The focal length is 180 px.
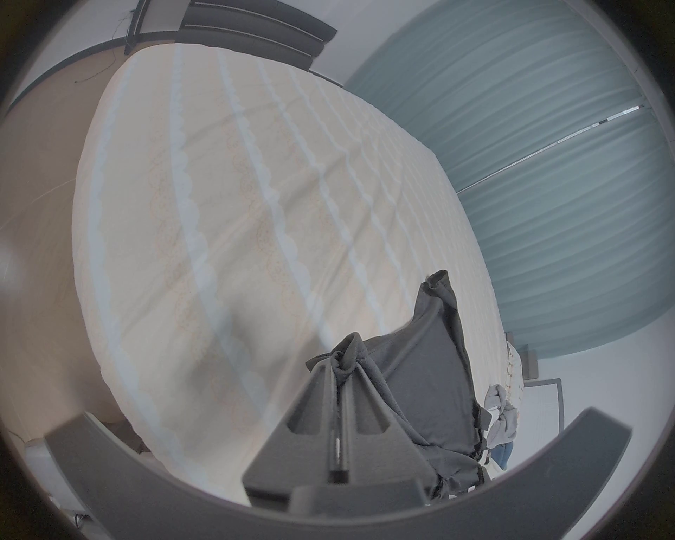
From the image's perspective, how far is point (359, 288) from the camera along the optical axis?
20.4 centimetres

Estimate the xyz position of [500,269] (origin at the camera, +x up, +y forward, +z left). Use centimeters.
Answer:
(0.3, 116.7, -131.8)

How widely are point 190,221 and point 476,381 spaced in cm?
67.5

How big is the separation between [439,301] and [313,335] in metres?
0.234

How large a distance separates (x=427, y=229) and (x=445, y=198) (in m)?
0.433

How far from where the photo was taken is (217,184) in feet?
0.430

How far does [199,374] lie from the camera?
3.61 inches

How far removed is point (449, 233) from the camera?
0.525 meters

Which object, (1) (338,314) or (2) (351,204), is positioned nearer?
(1) (338,314)

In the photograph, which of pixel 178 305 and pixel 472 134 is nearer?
pixel 178 305

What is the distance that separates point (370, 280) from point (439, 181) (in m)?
0.801

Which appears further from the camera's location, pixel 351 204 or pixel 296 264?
pixel 351 204

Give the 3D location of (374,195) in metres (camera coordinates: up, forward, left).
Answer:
(0.123, 0.283, -0.061)

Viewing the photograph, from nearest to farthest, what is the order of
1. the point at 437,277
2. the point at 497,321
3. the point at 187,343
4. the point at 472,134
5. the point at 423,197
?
the point at 187,343 < the point at 437,277 < the point at 423,197 < the point at 497,321 < the point at 472,134

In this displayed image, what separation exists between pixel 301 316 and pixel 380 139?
0.490m

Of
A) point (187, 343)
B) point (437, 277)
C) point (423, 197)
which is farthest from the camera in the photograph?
point (423, 197)

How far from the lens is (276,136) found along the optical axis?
18.8cm

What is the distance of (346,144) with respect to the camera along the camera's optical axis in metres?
0.283

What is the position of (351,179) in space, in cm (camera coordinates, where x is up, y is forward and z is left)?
(13.6, 25.6, -2.1)

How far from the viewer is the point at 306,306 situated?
158 mm

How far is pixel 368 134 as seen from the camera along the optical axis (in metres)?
0.368

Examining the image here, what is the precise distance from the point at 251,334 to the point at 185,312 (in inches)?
1.91

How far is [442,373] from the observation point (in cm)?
26.7
